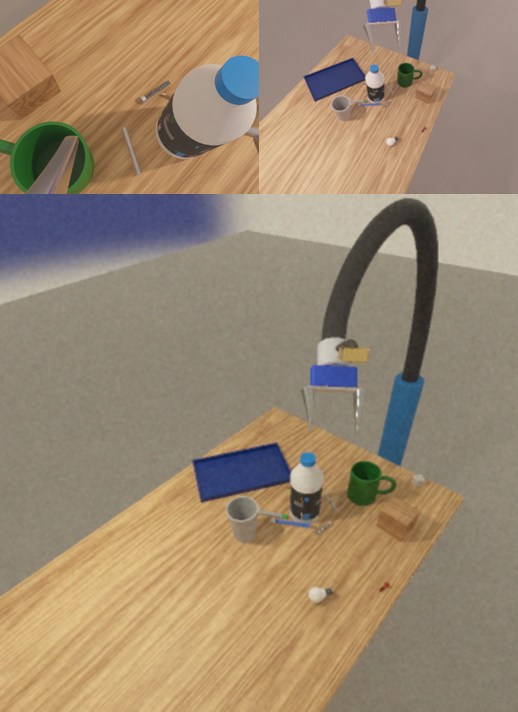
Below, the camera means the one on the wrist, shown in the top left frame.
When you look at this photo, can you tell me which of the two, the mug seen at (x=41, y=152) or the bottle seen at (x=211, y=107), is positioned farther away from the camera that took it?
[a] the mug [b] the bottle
a
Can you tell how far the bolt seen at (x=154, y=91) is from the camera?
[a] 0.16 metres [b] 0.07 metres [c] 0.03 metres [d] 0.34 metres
d
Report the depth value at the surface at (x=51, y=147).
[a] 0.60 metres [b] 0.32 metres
b
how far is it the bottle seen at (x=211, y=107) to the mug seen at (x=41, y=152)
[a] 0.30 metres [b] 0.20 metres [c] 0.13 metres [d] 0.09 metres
b
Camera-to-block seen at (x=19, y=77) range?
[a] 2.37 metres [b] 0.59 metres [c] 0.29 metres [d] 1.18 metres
c
